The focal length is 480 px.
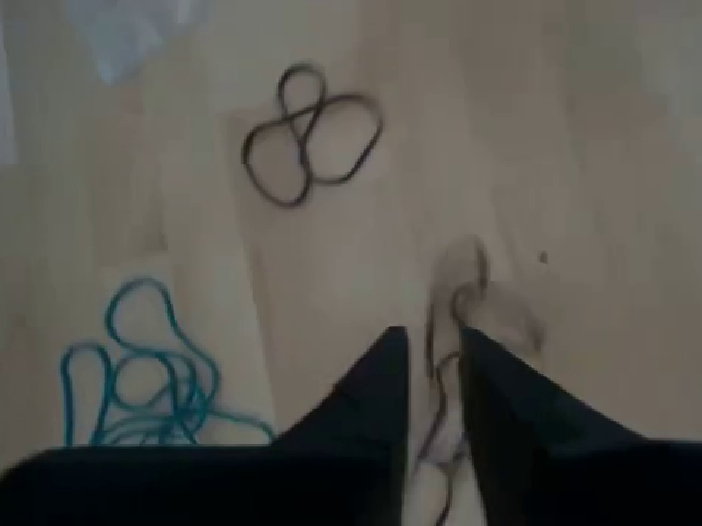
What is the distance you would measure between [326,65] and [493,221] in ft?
0.399

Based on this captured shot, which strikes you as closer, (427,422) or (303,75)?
(427,422)

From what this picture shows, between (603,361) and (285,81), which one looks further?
(285,81)

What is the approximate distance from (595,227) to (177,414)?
22.7cm

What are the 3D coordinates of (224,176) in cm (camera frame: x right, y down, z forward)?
(-6.7, -4.7, 26.0)

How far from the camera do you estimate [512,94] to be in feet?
0.760

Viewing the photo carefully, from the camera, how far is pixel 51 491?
0.120 ft

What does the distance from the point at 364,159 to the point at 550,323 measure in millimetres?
121

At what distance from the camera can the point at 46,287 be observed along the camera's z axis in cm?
27.6

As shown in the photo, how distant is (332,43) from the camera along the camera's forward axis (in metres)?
0.256

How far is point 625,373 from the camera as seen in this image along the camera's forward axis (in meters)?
0.206

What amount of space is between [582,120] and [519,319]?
0.101m

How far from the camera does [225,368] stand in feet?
0.811

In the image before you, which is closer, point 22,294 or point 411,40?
point 411,40

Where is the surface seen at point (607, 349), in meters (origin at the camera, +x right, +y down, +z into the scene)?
(0.117, 0.040, 0.209)

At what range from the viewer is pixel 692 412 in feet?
0.651

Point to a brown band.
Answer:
(443,417)

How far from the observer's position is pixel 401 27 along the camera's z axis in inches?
9.78
